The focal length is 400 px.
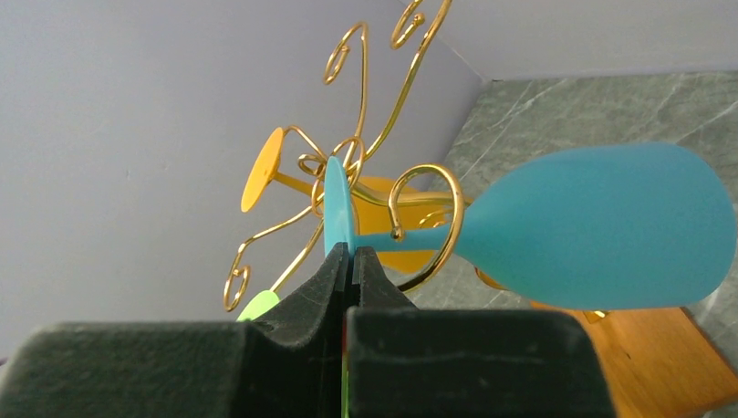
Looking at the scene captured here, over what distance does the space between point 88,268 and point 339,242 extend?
0.610 meters

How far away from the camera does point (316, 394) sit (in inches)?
2.24

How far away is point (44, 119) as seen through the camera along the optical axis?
0.526 metres

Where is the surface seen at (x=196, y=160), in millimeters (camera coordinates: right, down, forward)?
(-266, -75, 609)

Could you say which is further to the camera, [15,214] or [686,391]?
[15,214]

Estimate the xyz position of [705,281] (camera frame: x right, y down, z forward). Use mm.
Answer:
(117, 25, 135)

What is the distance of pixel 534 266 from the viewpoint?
0.476 feet

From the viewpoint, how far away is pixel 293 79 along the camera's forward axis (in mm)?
632

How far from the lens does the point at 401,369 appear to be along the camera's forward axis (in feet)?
0.101

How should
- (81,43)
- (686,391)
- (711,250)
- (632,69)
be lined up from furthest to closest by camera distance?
(81,43), (632,69), (686,391), (711,250)

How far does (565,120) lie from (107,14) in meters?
0.636

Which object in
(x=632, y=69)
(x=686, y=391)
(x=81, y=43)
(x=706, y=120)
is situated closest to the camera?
(x=686, y=391)

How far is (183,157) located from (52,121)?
0.166m

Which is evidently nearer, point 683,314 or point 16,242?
point 683,314

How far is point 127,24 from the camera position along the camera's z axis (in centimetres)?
53.3

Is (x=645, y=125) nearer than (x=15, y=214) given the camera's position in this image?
Yes

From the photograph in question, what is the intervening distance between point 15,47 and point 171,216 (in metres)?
0.285

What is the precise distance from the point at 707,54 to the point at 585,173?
1.311 feet

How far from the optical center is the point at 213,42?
1.895 ft

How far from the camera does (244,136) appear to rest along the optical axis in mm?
627

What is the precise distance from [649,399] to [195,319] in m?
0.631

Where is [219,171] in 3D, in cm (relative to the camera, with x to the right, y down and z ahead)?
(-23.7, -6.0, 62.6)

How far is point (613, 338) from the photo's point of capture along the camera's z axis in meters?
0.359
